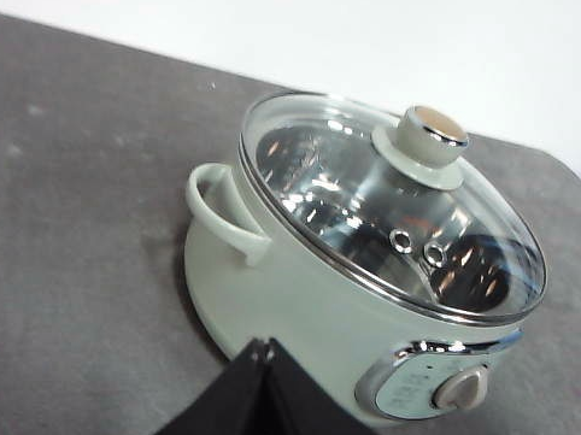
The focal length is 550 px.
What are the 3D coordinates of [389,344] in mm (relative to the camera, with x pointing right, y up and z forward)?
(57, -72, 312)

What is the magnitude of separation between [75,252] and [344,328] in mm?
220

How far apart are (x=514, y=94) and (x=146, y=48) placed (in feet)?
2.074

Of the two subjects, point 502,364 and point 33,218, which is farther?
point 502,364

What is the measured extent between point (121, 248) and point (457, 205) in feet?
0.886

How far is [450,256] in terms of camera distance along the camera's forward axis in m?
0.435

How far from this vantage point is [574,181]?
1059 millimetres

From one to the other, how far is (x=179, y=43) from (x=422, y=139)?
48.2 centimetres

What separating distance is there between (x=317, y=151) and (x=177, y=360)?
201mm

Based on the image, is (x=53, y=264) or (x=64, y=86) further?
(x=64, y=86)

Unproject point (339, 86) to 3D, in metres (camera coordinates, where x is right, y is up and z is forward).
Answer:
(0.075, 0.202, 0.861)

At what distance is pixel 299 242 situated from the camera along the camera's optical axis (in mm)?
305

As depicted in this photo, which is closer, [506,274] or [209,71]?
[506,274]

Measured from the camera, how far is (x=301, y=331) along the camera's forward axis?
32.3 cm

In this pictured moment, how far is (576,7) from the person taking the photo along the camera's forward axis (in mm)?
902

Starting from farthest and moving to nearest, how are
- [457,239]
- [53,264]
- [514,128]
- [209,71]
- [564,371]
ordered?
1. [514,128]
2. [209,71]
3. [564,371]
4. [457,239]
5. [53,264]

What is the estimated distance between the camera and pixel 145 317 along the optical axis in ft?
1.282

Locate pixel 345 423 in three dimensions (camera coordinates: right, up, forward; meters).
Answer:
(0.009, -0.033, 0.088)

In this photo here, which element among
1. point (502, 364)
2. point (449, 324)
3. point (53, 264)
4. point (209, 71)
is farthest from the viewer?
point (209, 71)

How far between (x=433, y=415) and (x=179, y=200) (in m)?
0.290

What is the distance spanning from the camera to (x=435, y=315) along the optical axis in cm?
30.5

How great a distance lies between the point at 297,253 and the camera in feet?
1.007

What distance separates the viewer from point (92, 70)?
2.055ft
